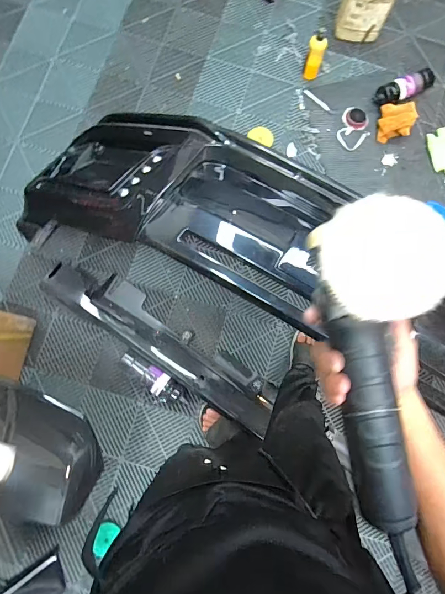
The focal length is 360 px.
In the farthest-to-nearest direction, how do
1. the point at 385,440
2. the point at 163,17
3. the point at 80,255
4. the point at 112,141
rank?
1. the point at 163,17
2. the point at 80,255
3. the point at 112,141
4. the point at 385,440

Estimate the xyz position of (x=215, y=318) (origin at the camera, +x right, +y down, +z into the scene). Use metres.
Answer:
(-0.023, 0.076, 1.321)

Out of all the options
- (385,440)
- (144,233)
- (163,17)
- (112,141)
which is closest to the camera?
(385,440)

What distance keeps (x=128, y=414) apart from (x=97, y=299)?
1.369ft

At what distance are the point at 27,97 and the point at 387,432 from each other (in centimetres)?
168.2

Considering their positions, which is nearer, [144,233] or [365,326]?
[365,326]

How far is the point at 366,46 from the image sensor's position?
142.3cm

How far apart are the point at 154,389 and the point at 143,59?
1289 millimetres

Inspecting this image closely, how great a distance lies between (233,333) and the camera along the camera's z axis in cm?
131.9

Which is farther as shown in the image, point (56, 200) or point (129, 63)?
point (129, 63)

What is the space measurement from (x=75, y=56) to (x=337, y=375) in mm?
1680

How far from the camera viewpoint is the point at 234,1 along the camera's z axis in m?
1.457

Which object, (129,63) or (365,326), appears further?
(129,63)

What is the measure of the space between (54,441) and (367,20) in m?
1.785

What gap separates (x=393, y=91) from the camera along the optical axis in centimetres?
133.3

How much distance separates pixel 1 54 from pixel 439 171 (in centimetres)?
180.8

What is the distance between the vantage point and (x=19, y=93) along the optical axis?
1.431 m

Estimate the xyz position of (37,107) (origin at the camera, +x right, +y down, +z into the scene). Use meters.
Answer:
(-0.720, -0.739, 1.426)

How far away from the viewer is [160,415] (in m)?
1.278

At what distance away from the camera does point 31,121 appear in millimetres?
1416

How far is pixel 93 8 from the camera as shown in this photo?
1490 millimetres

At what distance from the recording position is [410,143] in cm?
136.1

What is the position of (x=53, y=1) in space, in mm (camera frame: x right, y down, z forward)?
(-710, -1250, 1523)
